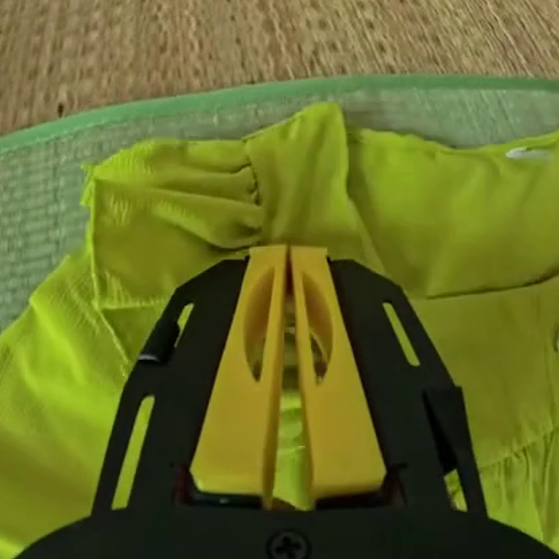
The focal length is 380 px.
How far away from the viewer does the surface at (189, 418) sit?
Close to 7.4 cm.
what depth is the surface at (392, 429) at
About 7.1 cm from the camera.
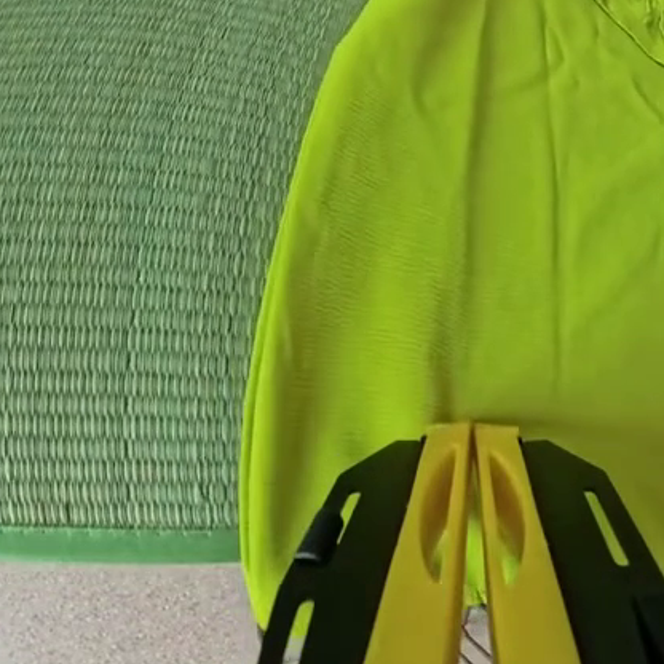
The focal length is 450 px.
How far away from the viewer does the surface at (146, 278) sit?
Close to 17.8 cm.
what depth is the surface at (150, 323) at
About 17.6 cm from the camera.
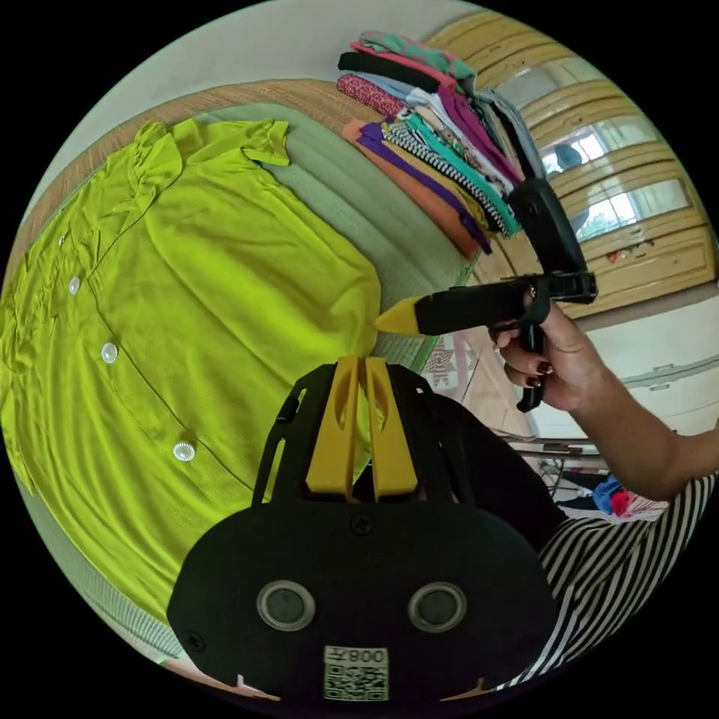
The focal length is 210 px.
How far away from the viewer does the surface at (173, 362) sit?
Close to 13.3 cm.
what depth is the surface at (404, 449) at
About 7.3 cm from the camera.
